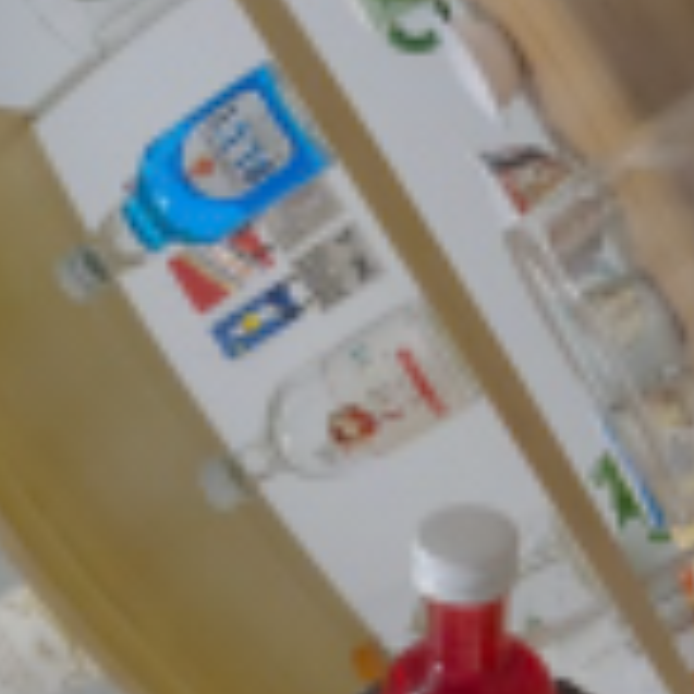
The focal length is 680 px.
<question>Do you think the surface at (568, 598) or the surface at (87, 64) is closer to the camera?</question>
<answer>surface at (87, 64)</answer>
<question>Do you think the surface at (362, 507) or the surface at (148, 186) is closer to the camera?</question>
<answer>surface at (148, 186)</answer>
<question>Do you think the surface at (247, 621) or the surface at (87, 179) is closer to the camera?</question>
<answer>surface at (247, 621)</answer>
